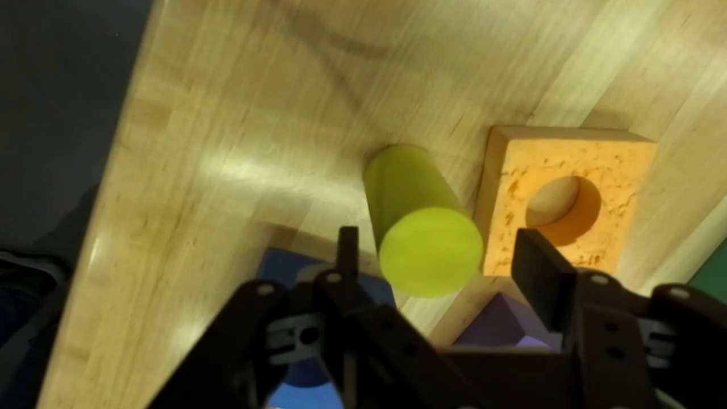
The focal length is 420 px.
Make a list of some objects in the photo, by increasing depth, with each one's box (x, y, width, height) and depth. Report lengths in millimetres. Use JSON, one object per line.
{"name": "yellow-green cylinder", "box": [364, 145, 119, 152], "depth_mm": 146}
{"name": "orange block with hole", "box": [474, 127, 182, 149], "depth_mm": 198}
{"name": "blue block", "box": [256, 248, 139, 161], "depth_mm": 227}
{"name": "purple block", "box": [454, 293, 108, 58], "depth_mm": 236}
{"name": "black shoe", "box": [0, 251, 68, 47], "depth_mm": 1223}

